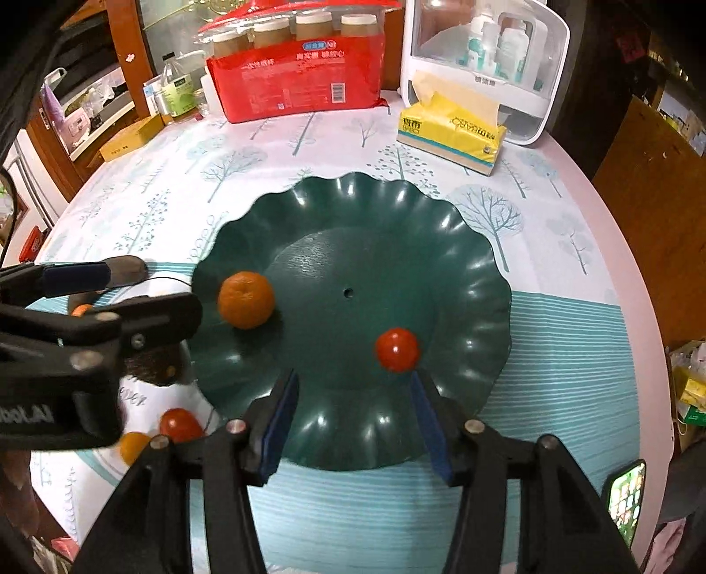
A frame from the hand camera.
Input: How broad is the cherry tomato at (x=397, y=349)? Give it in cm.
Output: 2.6 cm
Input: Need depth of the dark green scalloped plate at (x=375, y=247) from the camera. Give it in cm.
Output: 21.8 cm
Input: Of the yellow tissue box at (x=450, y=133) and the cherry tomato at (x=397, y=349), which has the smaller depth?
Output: the cherry tomato
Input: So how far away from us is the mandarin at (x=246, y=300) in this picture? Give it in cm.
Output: 16.5 cm
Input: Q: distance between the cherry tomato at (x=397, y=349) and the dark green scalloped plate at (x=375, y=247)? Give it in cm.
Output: 9.7 cm
